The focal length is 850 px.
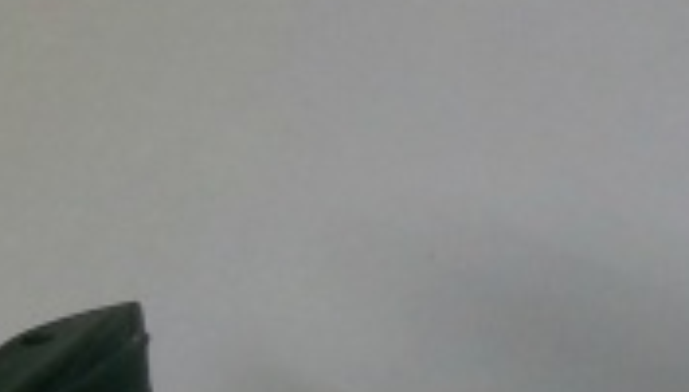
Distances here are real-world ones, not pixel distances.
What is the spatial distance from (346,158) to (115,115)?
0.192 ft

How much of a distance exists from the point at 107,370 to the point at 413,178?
9.6 centimetres

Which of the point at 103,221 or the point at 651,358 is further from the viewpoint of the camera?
the point at 103,221

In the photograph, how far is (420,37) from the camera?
0.622 feet

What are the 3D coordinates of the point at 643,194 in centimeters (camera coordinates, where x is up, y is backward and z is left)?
(0.1, -14.5, -5.3)

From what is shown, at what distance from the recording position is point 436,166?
16.3cm

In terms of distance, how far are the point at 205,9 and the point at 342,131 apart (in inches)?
2.38

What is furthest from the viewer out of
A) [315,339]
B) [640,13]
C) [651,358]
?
[640,13]

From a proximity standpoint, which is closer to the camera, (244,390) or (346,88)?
(244,390)

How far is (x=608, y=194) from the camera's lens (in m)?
0.15

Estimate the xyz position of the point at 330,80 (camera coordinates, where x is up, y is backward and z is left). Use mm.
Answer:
(24, -188, 2)

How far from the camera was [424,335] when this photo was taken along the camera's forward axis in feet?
0.46

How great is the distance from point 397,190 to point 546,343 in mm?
45

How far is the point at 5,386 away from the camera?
0.224ft

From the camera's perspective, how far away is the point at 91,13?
0.751ft

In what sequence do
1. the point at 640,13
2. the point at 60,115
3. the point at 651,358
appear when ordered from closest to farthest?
the point at 651,358
the point at 640,13
the point at 60,115

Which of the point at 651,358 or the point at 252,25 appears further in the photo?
the point at 252,25

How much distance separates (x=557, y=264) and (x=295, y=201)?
53 millimetres

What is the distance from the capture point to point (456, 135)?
0.17 metres

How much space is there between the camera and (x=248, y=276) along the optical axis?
159mm

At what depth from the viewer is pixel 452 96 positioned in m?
0.17

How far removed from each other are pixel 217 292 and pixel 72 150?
0.189 feet

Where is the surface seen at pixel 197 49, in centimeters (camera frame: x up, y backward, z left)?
(3.3, -20.8, 3.2)
